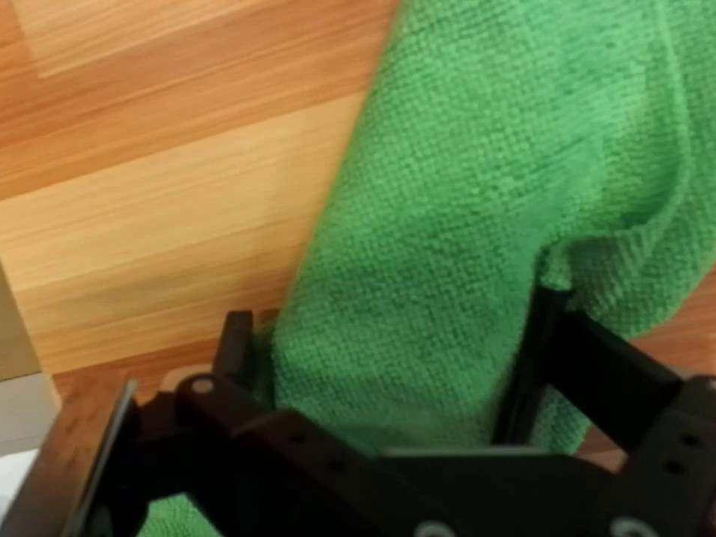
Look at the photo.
From where the picture was taken, point (270, 172) is about 176 mm away.
From the lens, point (644, 256) is about 152 mm away.
Between point (306, 73) and point (145, 393), the one lying at greater depth is point (145, 393).
